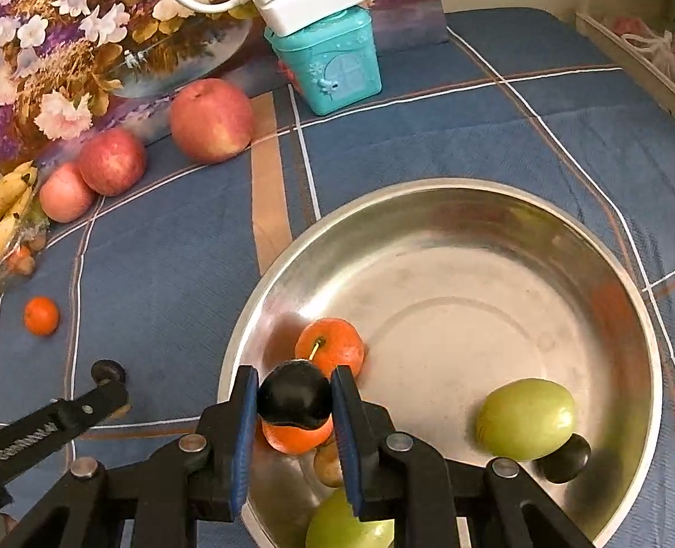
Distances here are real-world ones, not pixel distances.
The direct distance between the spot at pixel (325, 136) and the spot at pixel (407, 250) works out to thirteen centimetres.
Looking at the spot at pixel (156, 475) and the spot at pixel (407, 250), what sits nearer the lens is the spot at pixel (156, 475).
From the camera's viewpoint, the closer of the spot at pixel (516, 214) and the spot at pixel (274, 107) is the spot at pixel (516, 214).
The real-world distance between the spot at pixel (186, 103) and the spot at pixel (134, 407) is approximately twenty-four centimetres.
